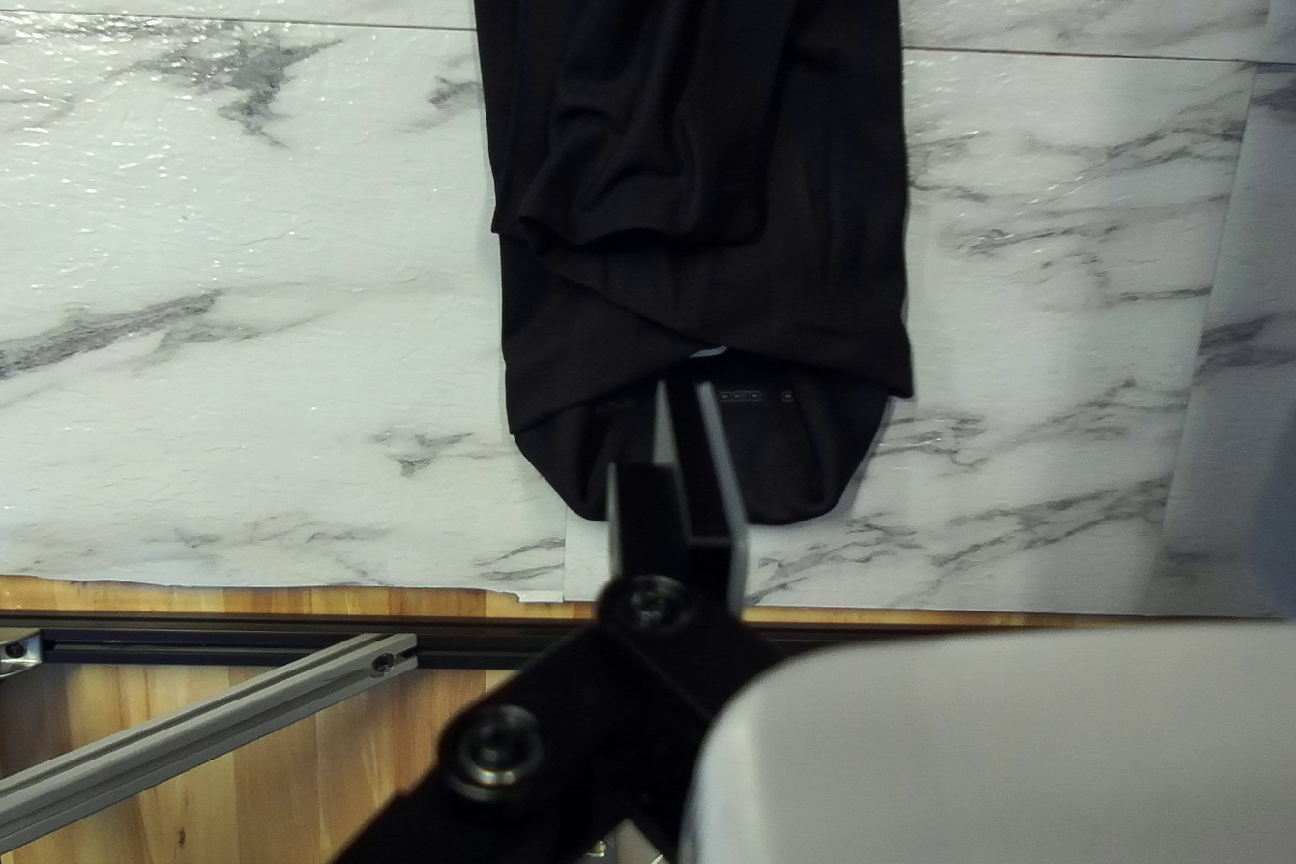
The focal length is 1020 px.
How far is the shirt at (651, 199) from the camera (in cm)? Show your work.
Real size ≈ 18.8 cm
Opposite edges: (495, 207), (908, 187)
Apparent size = √((908 − 495)² + (207 − 187)²) = 413 px
Distance = focal length × real size ÷ apparent size = 1020 × 18.8 ÷ 413 = 46.4 cm
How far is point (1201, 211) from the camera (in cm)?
48.3
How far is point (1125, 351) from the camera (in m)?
0.500
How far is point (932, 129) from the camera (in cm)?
46.9
